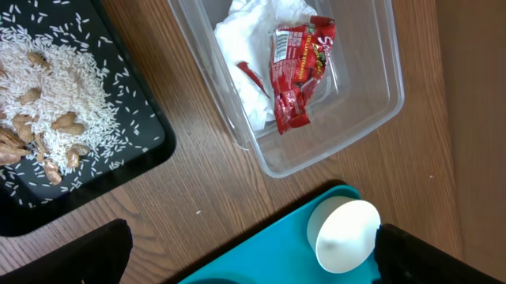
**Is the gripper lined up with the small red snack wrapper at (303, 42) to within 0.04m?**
nope

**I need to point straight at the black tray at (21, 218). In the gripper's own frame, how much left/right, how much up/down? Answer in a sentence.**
The sideways and vertical offset from the gripper's axis to the black tray at (21, 218) is 24.3cm left and 11.6cm down.

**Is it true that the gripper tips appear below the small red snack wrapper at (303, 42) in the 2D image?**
Yep.

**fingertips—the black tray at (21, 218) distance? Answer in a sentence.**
The gap between the jaw tips and the black tray at (21, 218) is about 30.0cm.

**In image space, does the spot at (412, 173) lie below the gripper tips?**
Nope.

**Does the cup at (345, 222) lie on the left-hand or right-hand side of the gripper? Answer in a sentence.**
The lateral correction needed for the cup at (345, 222) is to the right.

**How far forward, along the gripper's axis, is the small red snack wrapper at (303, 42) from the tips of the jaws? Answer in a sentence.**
The small red snack wrapper at (303, 42) lies ahead of the gripper tips, along the gripper axis, by 21.6cm.

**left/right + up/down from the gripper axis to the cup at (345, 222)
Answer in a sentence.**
The sideways and vertical offset from the gripper's axis to the cup at (345, 222) is 13.5cm right and 20.0cm down.

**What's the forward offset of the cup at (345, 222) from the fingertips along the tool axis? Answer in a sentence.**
For the fingertips to be even with the cup at (345, 222), the arm must advance 21.9cm.

